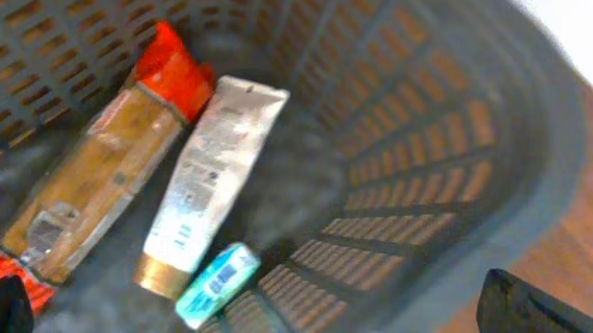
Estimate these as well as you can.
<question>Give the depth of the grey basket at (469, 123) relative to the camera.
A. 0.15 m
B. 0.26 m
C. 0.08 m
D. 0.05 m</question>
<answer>B.</answer>
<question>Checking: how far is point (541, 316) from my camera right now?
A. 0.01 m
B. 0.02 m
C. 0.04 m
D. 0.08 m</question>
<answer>D.</answer>
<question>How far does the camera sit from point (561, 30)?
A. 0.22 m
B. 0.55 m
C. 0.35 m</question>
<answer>B.</answer>
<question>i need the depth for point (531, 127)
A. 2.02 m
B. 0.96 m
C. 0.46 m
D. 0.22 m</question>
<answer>D.</answer>
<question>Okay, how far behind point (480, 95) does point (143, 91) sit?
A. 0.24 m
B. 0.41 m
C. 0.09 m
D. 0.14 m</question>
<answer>D.</answer>
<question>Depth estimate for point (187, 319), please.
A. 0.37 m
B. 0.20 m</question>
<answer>A.</answer>
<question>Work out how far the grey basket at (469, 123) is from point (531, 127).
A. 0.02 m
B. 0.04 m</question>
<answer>B.</answer>
